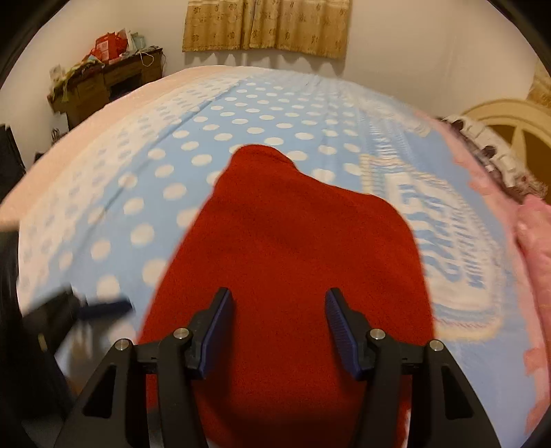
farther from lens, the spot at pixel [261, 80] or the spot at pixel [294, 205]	the spot at pixel [261, 80]
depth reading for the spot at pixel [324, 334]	0.122m
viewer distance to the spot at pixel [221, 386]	0.097m
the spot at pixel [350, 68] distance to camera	1.296m
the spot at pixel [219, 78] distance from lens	0.615m
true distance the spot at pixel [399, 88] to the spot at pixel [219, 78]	1.617m
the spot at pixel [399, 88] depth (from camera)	1.275m
